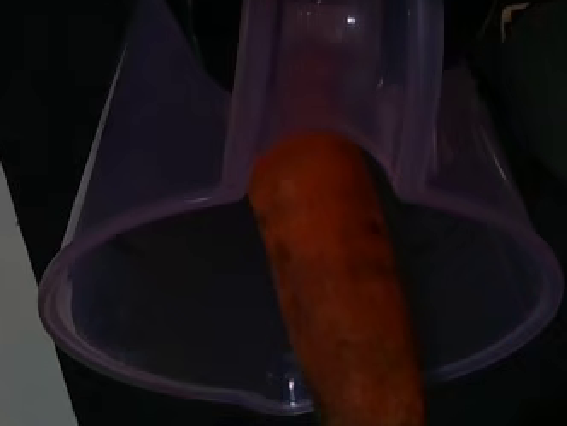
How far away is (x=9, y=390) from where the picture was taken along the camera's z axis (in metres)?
0.678

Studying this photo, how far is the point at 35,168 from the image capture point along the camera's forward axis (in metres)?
0.676

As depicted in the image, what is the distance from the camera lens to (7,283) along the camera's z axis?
26.84 inches

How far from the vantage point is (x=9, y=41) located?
2.226 ft

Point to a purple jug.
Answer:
[304,93]

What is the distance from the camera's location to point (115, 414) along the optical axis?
2.152 ft

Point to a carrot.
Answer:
(344,308)
